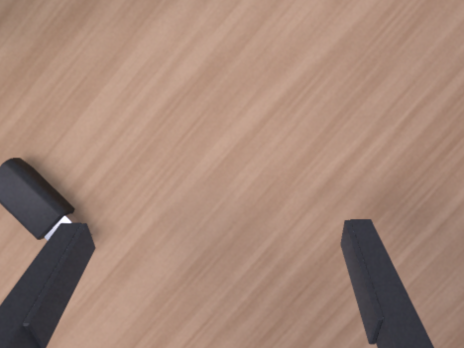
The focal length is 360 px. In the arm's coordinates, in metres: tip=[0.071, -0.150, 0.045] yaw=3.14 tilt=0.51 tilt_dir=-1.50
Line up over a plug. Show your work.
Plug: at (30, 198)
Spot straight below the gripper: (233, 205)
Error right in the image: about -0.074 m
Error up in the image: about 0.005 m
Image right, in the arm's axes = (cos(yaw), sin(yaw)) = (cos(3.14), sin(3.14)) = (-1.000, 0.002)
Image up, in the arm's axes = (-sin(yaw), cos(yaw)) = (-0.002, -1.000)
Move = error right * image right + error up * image up = -0.074 * (-1.000, 0.002) + 0.005 * (-0.002, -1.000) = (0.074, -0.005) m
Goal = tip + move = (0.071, -0.150) + (0.074, -0.005) = (0.145, -0.155) m
Length of the move = sqrt(0.074^2 + (-0.005)^2) = 0.074 m
Lined up to begin with (within 0.02 m)? 0.074 >= 0.02, so no
